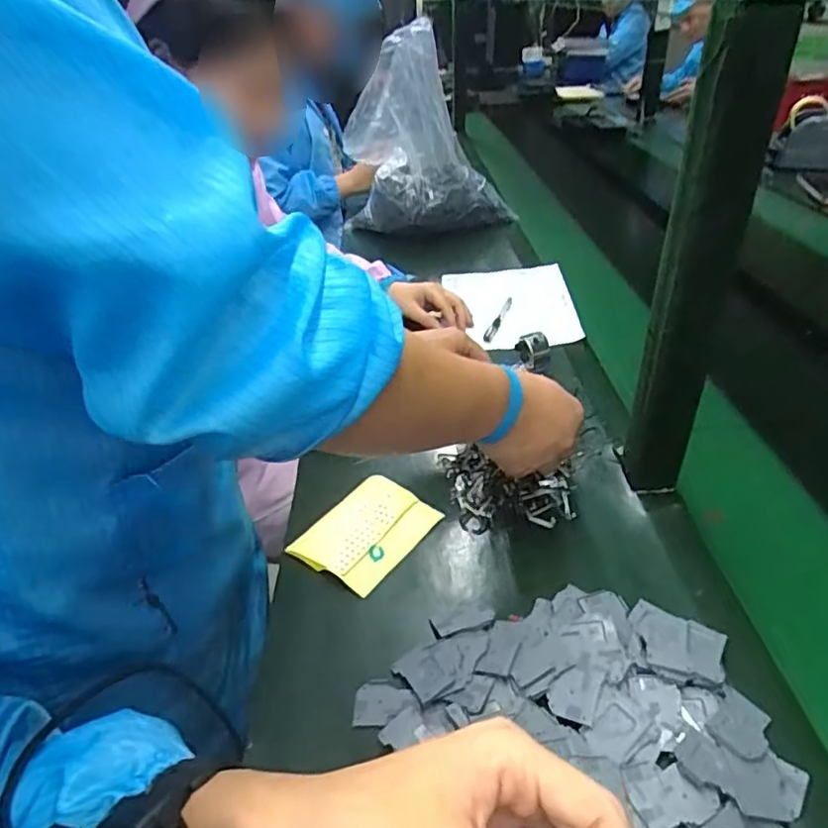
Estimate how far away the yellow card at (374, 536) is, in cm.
59.8
